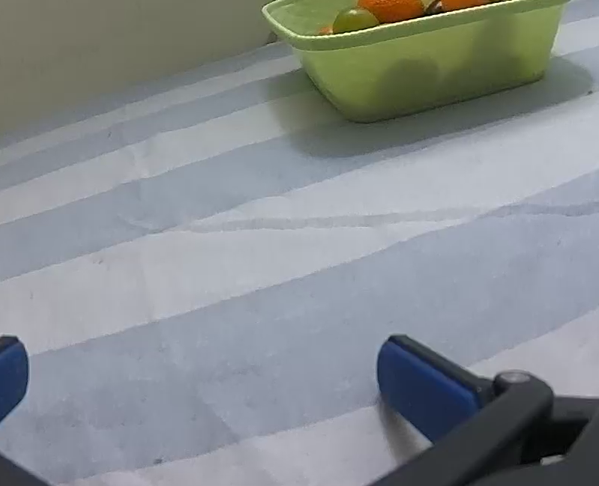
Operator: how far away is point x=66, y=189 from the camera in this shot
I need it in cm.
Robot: Depth: 30.7 cm.
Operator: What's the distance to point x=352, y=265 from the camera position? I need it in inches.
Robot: Close to 7.9 in.
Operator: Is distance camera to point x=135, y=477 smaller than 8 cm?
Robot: No.
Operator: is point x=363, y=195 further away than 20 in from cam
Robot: No.
